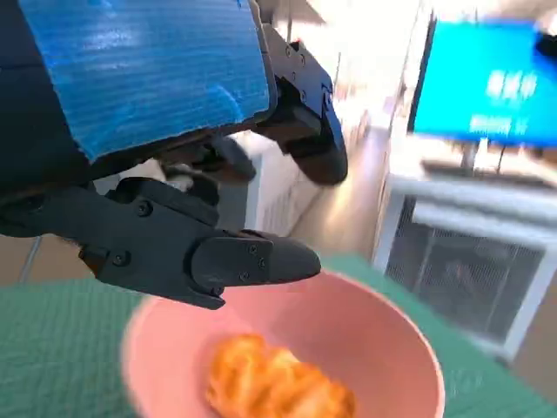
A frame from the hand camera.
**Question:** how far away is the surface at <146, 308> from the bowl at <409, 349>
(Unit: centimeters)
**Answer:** roughly 18.4 cm

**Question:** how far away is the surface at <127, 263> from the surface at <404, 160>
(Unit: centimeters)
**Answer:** roughly 121.1 cm

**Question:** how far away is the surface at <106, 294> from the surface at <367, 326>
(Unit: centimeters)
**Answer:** roughly 28.8 cm

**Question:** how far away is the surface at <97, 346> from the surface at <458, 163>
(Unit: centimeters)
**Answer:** roughly 127.2 cm

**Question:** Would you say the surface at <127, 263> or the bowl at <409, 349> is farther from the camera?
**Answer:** the bowl at <409, 349>

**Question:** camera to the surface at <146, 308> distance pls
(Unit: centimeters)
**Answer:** roughly 21.9 cm

